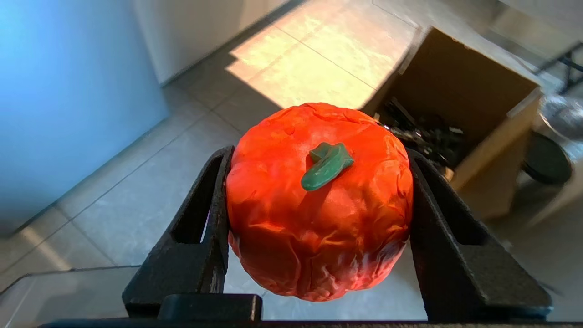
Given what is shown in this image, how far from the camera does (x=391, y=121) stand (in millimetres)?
1142

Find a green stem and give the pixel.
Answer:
(327,169)

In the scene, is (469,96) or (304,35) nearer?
(469,96)

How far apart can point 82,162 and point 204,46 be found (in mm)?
594

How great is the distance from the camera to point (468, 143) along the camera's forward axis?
117.3cm

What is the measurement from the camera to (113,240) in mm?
891

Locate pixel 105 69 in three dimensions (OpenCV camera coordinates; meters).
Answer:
(-0.487, -0.247, 0.767)

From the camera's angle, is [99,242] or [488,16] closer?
[99,242]

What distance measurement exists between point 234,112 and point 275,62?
342 millimetres

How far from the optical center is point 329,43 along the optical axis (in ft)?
4.77

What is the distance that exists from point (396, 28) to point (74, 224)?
1.68m

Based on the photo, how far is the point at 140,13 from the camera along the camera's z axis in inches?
33.02

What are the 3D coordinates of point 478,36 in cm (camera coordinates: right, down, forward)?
(106.5, -72.5, 165.5)

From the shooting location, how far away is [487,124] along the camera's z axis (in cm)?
109.3

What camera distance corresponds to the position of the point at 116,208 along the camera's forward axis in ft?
3.06

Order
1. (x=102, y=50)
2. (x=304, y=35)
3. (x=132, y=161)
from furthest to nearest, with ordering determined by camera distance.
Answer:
(x=304, y=35)
(x=132, y=161)
(x=102, y=50)

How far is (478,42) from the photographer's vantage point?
1631mm

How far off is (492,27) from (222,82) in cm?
159.4
